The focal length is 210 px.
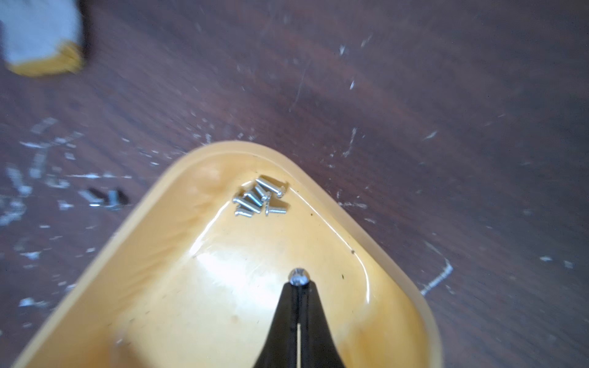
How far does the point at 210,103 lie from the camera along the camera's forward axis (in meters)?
0.17

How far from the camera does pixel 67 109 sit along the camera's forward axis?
0.590 feet

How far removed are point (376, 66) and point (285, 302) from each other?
0.512 feet

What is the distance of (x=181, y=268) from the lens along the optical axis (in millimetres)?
173

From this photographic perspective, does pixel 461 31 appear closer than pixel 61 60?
Yes

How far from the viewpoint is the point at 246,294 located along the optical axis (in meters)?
0.17

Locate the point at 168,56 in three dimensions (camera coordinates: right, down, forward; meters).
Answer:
(-0.102, -0.094, 0.169)

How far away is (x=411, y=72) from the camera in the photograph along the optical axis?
15.0 cm

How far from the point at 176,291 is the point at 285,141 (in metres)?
0.15

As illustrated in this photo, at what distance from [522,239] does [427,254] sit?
2.55 inches

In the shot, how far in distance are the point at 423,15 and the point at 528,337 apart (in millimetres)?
228

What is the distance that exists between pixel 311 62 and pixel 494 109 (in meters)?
0.13

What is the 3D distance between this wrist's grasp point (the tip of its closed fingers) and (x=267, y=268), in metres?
0.07

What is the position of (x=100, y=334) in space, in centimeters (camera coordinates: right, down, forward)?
(-16.1, 11.9, 17.2)

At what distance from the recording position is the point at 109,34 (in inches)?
6.82

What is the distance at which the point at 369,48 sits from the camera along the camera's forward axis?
0.15 metres

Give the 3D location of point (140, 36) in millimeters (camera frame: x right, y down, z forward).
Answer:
(-128, -111, 171)

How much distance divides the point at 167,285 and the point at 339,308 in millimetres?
143

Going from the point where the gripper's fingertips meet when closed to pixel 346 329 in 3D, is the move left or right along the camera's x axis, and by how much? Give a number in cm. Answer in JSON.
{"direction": "right", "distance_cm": 4.0}

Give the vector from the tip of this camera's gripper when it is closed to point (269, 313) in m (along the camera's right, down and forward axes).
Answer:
(-0.020, 0.048, 0.070)

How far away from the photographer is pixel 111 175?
0.583 feet

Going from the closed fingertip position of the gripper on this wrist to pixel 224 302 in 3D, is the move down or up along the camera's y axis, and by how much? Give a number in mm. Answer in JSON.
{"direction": "down", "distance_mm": 42}

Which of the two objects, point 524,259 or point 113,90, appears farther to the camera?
point 113,90

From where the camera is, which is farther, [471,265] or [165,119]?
[165,119]

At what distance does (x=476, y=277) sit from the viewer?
0.491 feet
